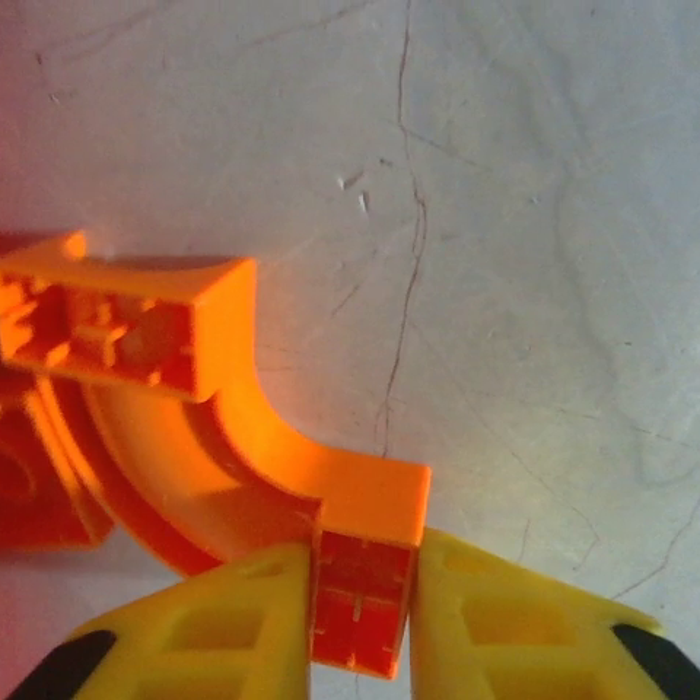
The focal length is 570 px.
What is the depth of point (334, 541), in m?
0.085
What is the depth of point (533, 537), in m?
0.099
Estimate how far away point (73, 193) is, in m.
0.089
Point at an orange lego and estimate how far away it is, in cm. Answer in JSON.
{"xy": [228, 474], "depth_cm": 9.5}
